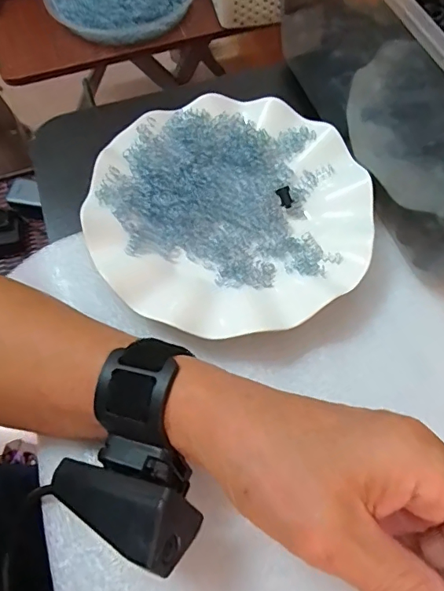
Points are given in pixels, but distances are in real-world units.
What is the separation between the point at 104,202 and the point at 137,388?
0.485 ft

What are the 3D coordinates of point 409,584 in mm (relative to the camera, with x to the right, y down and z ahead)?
(63, 96, 166)

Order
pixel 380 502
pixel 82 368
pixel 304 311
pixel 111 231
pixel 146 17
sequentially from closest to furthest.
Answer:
pixel 380 502 < pixel 82 368 < pixel 304 311 < pixel 111 231 < pixel 146 17

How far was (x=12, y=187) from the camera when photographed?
2.705ft

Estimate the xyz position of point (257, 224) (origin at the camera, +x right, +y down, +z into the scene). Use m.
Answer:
(0.024, -0.048, 0.318)

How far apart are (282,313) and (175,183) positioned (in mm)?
117

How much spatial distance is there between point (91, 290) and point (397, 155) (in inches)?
9.00

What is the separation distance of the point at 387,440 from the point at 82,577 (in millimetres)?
176

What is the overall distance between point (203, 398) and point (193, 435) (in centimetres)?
1.6

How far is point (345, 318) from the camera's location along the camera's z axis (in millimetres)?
286

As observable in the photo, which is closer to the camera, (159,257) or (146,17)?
(159,257)

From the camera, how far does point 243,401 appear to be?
0.207 meters

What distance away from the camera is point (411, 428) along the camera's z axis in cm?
17.7

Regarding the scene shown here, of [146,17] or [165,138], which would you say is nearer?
[165,138]

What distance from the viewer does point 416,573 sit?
0.546ft

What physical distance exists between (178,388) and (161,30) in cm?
68.0

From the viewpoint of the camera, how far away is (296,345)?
0.284 m

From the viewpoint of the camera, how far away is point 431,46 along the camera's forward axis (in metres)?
0.187

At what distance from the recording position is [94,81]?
76.2cm

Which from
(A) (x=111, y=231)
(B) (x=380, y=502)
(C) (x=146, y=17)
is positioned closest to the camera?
(B) (x=380, y=502)

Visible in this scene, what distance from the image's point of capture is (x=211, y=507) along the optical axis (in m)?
0.257

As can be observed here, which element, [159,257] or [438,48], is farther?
[159,257]

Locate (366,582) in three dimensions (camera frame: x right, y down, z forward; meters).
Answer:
(0.049, 0.097, 0.168)
